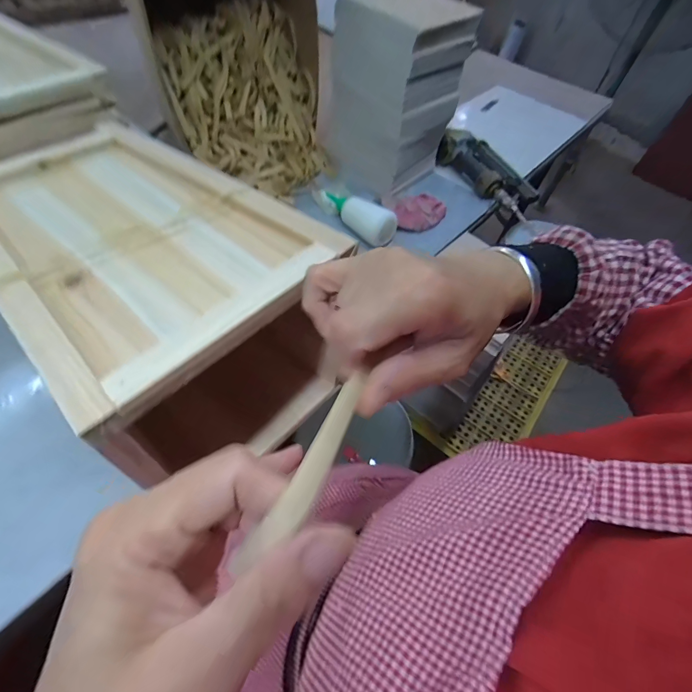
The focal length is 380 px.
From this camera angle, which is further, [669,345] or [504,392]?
[504,392]

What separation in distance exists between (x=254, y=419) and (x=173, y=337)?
0.746 feet

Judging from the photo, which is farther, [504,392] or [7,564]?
[504,392]

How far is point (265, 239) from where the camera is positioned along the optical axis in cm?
33.6

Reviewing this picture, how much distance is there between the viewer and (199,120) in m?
0.737

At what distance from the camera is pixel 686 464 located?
0.589ft

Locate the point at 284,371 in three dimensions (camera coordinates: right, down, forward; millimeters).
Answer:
(-81, 34, 492)

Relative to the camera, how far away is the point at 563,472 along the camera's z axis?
8.47 inches

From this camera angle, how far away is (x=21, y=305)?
269 millimetres

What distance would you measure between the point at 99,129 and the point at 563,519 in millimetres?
594

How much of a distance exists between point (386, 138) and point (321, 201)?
0.166 m

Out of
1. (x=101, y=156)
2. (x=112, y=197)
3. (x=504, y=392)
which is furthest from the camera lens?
(x=504, y=392)

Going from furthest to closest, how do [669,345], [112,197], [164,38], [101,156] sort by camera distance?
[164,38] > [101,156] > [112,197] > [669,345]

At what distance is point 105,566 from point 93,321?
212 mm

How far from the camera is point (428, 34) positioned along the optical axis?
0.569m

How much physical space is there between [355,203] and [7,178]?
471 millimetres

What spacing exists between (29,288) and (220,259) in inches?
5.48

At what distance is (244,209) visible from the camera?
0.356 m

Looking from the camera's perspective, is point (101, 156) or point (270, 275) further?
point (101, 156)

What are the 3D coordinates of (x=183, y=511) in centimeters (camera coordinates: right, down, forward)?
(-5.3, 5.4, 12.3)

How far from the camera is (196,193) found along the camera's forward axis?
0.377 m

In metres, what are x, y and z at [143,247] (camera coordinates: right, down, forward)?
(-0.176, -0.086, 0.327)

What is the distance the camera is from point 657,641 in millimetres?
134
